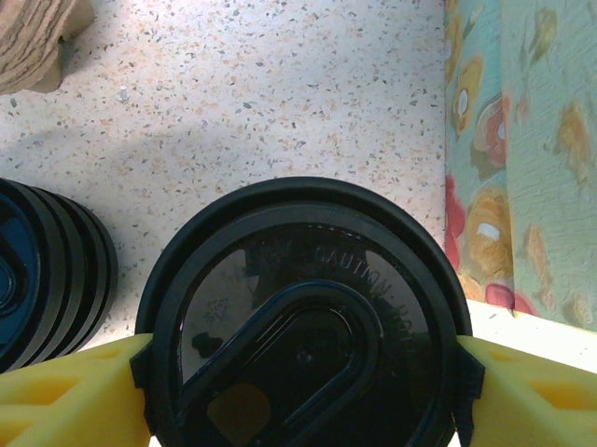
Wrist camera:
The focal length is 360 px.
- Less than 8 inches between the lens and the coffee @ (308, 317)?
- yep
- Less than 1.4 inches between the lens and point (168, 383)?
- nope
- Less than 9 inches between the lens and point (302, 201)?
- yep
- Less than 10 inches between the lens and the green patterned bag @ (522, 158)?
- yep
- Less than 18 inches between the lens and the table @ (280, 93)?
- yep
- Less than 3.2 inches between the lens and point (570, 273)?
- nope
